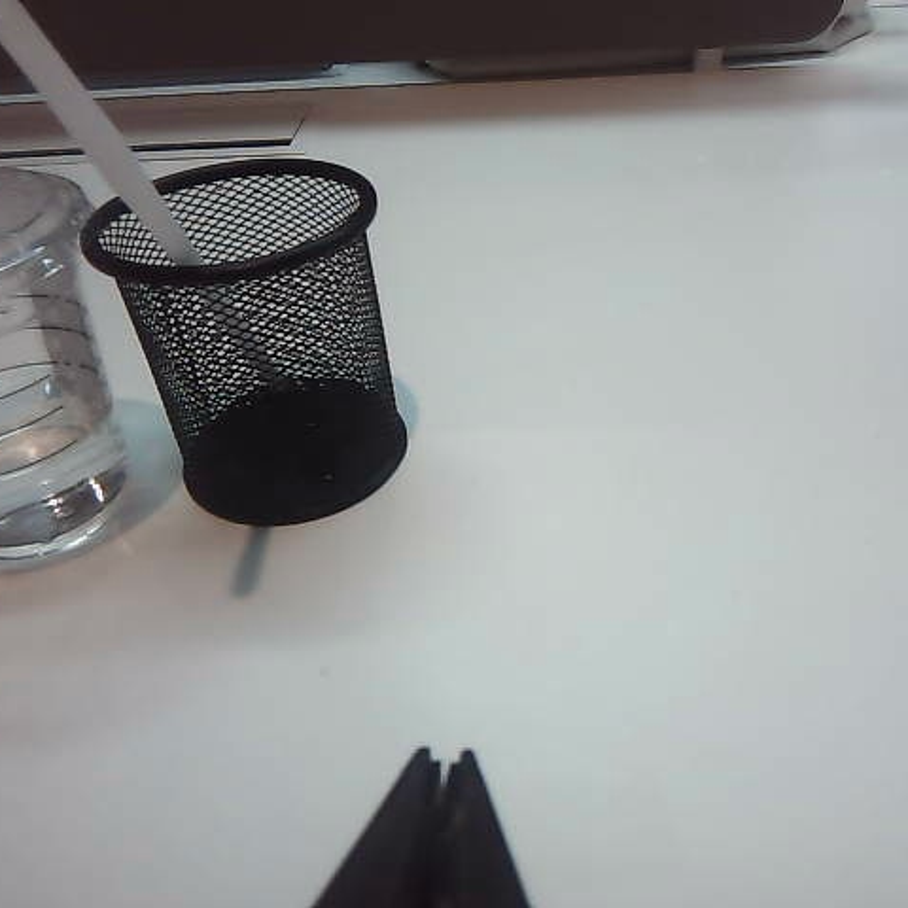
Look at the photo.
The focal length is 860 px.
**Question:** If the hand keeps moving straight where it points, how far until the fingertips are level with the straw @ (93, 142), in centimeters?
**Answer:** Around 16.2 cm forward.

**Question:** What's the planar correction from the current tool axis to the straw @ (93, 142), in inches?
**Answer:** The gripper should go 4.1 in to the left and 1.3 in up.

